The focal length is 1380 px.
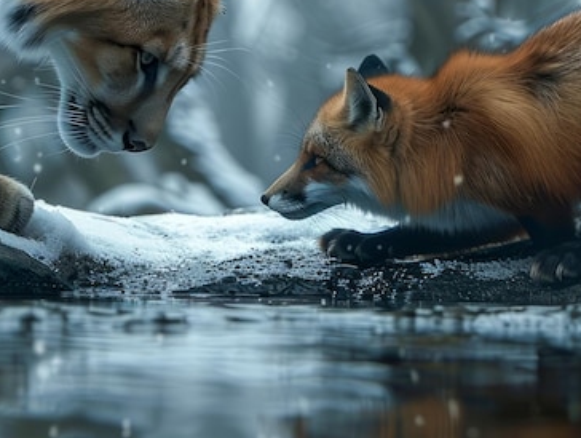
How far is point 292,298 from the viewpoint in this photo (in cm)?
594

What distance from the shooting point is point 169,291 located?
6118 mm

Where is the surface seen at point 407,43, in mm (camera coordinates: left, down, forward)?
(-1147, -1709, 13440)

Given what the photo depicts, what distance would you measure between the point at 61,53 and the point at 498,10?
7427 millimetres

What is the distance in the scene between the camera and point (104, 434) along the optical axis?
299 centimetres

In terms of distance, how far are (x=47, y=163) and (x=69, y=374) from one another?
1108 centimetres

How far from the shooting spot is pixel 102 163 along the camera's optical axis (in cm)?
1398

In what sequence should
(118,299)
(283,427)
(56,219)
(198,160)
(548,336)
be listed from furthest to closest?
(198,160)
(56,219)
(118,299)
(548,336)
(283,427)

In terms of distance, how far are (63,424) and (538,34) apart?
14.5 feet

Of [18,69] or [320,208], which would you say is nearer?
[320,208]

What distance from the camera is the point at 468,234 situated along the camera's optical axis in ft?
21.7

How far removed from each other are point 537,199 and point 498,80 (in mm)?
654

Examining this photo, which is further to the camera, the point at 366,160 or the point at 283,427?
the point at 366,160

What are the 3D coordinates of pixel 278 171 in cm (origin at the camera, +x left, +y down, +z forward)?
(19, -75, 2183)

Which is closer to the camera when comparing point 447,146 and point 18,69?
point 447,146

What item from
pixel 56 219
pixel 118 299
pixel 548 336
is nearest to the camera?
pixel 548 336

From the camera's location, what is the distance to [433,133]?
6.55 meters

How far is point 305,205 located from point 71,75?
1.32 metres

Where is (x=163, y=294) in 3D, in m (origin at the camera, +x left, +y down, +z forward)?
(0.55, 0.33, 6.01)

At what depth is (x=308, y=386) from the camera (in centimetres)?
361

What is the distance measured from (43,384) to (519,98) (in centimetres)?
354

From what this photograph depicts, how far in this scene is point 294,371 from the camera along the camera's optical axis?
12.5ft

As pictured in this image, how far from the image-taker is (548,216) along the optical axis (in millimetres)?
6403
